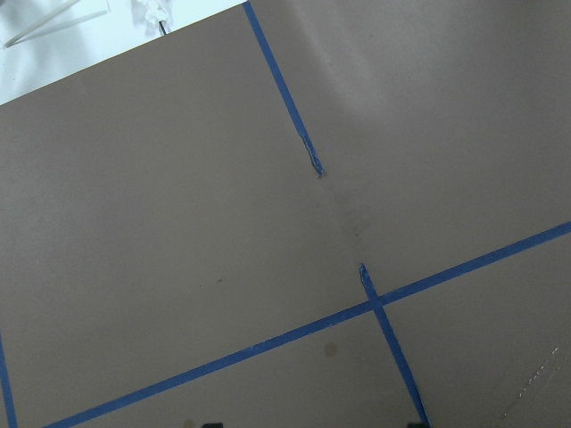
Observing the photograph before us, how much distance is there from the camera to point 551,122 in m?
0.44

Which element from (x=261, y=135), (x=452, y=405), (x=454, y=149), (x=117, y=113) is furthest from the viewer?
(x=117, y=113)

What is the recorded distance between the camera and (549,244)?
40.8 cm

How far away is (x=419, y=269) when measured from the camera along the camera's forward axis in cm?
41.9

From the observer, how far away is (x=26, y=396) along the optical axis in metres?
0.44

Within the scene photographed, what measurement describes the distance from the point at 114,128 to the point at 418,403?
453 millimetres

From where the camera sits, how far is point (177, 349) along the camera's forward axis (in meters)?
0.43

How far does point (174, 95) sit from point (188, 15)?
209 mm

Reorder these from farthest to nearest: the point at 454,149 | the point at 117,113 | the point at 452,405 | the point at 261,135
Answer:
the point at 117,113, the point at 261,135, the point at 454,149, the point at 452,405

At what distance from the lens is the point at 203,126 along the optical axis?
0.49 metres

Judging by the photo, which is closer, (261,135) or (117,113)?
(261,135)

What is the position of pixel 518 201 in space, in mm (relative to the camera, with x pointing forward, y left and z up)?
(422, -237, 15)

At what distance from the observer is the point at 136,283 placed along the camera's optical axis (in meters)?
0.46

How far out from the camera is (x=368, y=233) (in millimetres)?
435

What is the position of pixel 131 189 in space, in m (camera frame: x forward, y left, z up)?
(0.484, 0.180, 0.032)

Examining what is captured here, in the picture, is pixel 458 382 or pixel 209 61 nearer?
pixel 458 382

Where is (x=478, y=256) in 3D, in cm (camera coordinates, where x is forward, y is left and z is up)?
(41.5, -19.2, -4.0)

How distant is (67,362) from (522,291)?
0.47 metres

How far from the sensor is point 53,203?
0.49 meters

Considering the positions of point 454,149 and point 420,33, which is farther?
point 420,33

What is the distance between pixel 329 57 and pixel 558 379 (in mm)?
407

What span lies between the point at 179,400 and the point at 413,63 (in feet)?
1.46

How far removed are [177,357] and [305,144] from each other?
26.7 cm
